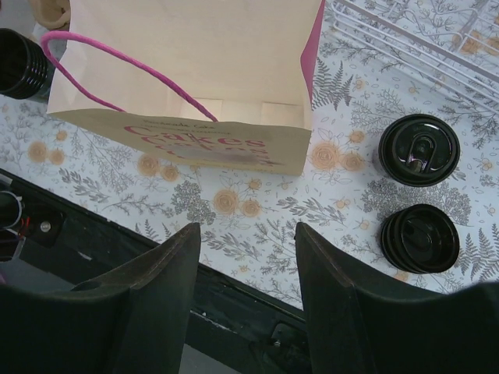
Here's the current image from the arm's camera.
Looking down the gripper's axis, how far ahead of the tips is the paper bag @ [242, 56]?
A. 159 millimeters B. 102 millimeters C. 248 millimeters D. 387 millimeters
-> C.
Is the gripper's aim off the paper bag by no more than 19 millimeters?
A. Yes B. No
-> B.
